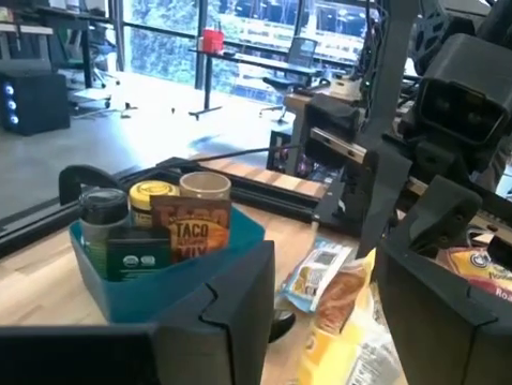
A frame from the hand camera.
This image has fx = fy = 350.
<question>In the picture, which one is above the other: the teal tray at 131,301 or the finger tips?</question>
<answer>the finger tips</answer>
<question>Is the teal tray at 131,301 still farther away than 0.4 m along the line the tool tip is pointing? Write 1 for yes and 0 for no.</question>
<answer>0</answer>
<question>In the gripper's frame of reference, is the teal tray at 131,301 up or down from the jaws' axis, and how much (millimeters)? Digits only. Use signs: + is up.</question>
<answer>-144</answer>
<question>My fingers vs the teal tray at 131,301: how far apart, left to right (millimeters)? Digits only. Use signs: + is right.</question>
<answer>-165</answer>
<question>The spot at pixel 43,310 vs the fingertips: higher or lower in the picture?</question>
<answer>lower</answer>
